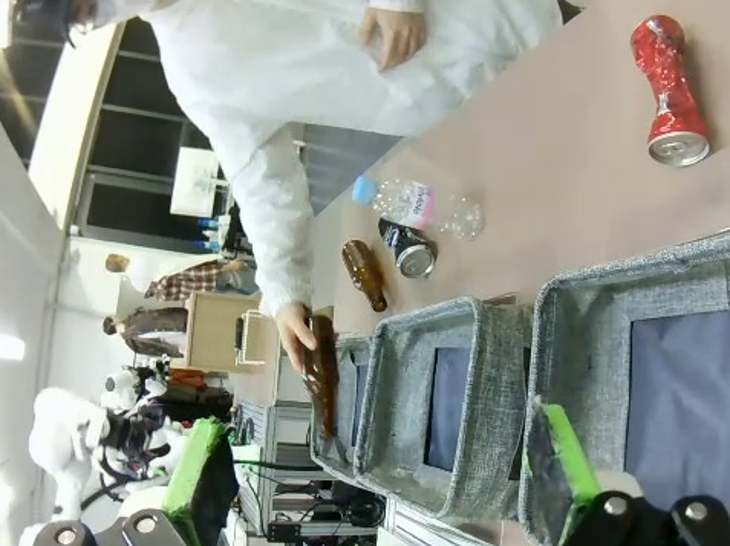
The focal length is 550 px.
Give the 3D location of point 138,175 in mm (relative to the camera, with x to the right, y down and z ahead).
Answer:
(-2242, -973, 5161)

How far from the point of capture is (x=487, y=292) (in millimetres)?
682

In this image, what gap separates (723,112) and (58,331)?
564.7 cm

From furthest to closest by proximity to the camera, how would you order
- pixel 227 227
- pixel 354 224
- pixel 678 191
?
pixel 227 227 > pixel 354 224 > pixel 678 191

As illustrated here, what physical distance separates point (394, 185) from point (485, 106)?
185 mm

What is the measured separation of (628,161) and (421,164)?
1.499 feet

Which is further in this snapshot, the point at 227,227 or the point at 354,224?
the point at 227,227

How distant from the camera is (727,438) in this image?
12.89 inches

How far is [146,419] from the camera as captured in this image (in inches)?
40.67

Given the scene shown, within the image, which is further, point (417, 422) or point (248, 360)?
point (248, 360)

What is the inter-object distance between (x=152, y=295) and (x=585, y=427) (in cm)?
516.9

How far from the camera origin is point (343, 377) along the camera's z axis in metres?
1.072

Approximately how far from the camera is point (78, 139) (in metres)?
4.622

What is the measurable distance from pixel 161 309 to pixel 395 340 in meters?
4.787

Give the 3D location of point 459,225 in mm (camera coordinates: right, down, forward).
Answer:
(127, -64, 738)

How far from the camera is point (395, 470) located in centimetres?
73.2

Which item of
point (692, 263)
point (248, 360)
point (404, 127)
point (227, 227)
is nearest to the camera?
point (692, 263)

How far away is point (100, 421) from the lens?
966 mm

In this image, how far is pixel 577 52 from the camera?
0.560 metres

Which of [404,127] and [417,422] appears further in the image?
[404,127]

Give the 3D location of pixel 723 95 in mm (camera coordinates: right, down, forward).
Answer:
(291, -145, 372)

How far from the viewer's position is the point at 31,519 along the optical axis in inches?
163.88

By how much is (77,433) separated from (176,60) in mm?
731
